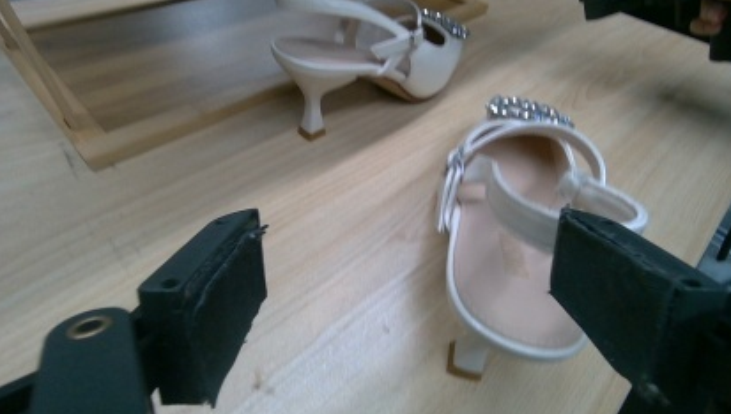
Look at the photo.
In the real scene, point (400, 43) and point (206, 36) are separated by 21.4 cm, point to point.
The distance from point (487, 92) to point (236, 184) is 24.0 cm.
Between point (206, 36) and point (400, 43), the one that comes first in depth is point (400, 43).
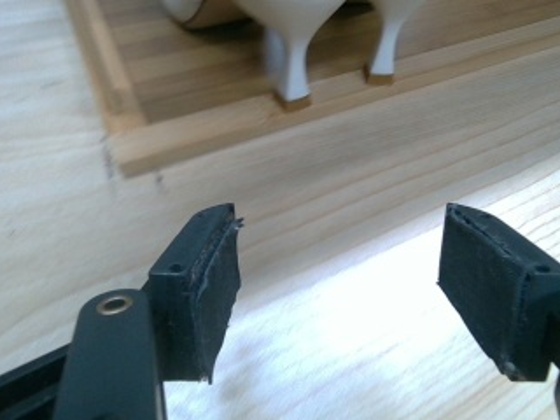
In the real scene, point (333, 396) and point (286, 207) are separated by 8.2 cm, point to point.
The distance from point (548, 165) to point (482, 156) is 3.7 cm.
Between point (210, 62) and point (548, 165), the one that comes first in depth is point (548, 165).
